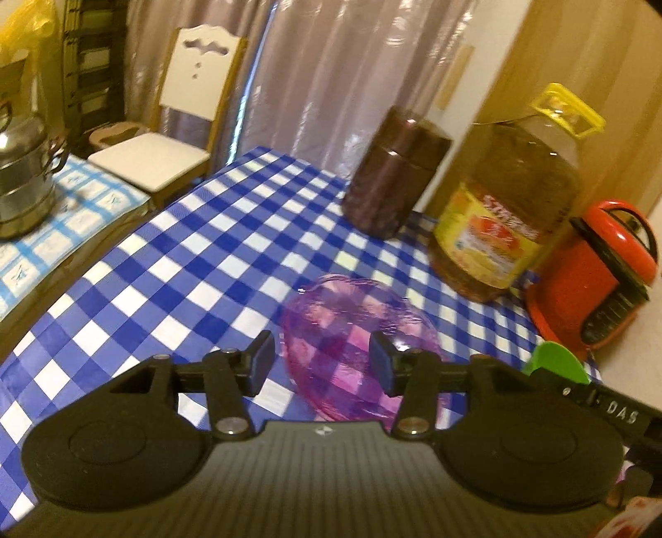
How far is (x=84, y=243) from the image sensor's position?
61.0 cm

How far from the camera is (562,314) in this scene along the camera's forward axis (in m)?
0.42

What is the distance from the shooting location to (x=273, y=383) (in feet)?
0.86

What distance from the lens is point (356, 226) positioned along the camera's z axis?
0.50 m

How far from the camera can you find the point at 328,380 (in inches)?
11.17

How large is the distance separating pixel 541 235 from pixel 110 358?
0.54m

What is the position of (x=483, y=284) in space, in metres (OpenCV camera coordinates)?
(0.250, 0.035, 0.433)

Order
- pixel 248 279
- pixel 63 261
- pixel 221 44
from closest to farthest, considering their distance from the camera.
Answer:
pixel 248 279, pixel 63 261, pixel 221 44

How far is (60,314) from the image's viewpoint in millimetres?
213

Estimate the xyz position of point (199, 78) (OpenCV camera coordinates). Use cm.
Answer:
(-52.6, -77.9, 106.9)

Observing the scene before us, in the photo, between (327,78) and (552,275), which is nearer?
(552,275)

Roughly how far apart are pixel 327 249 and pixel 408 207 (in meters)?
0.16

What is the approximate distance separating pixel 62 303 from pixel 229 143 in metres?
1.48

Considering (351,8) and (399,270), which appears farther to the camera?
(351,8)

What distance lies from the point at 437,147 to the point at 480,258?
178 millimetres

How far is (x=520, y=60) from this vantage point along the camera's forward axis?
1.214ft

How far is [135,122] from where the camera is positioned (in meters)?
1.62
